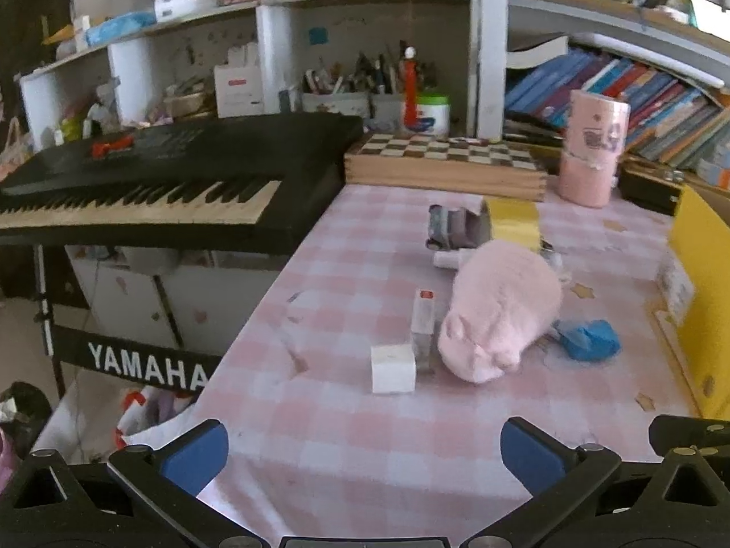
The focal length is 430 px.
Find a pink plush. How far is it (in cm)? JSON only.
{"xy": [505, 300], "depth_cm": 26.2}
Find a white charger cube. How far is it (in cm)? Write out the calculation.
Pixel: (392, 362)
Edge pixels: (392, 345), (395, 393)
Apparent span = sqrt((395 - 392)**2 + (393 - 345)**2) = 48 px
Physical span ~ 3.2 cm
Distance = focal length * physical span / apparent span = 430 * 3.2 / 48 = 28.7 cm
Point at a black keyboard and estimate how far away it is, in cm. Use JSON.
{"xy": [243, 182], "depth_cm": 57.3}
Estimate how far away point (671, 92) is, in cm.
56.5
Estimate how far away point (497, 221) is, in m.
0.331
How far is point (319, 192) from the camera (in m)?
0.536
